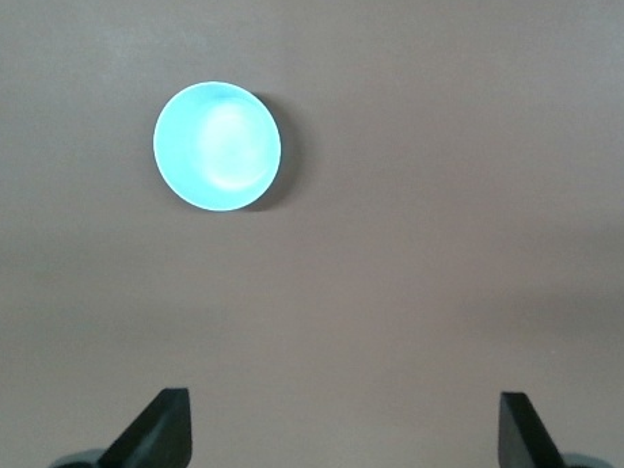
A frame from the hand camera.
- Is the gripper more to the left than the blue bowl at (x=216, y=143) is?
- No
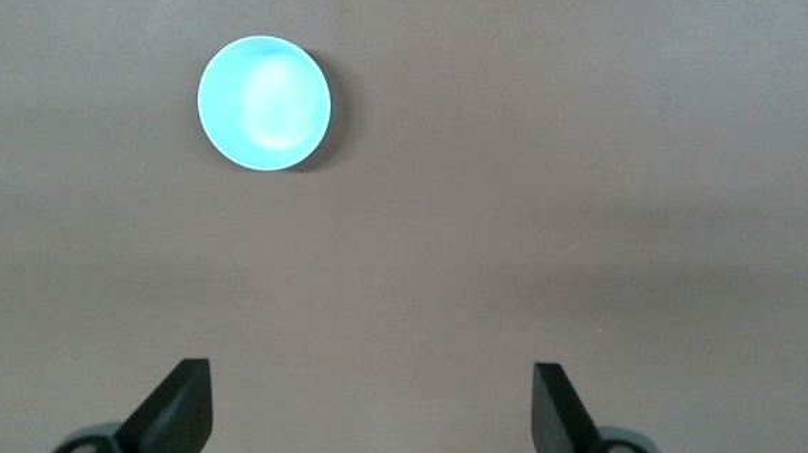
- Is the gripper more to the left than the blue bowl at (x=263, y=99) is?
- No
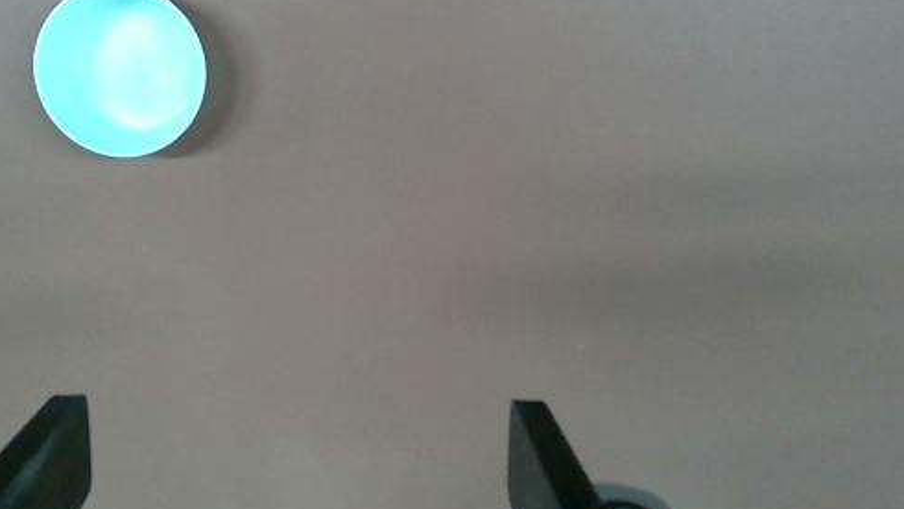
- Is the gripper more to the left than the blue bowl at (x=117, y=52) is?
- No
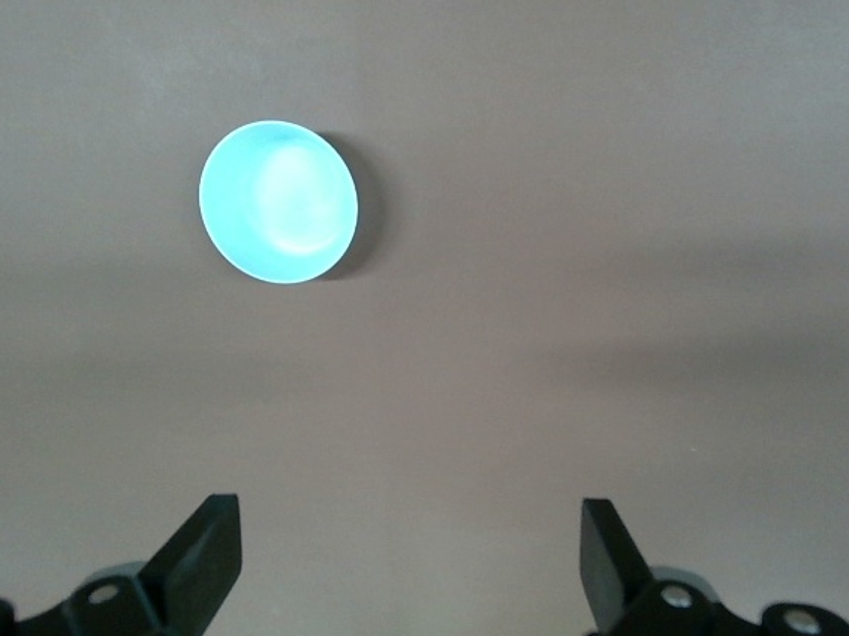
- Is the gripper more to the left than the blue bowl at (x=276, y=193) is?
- No
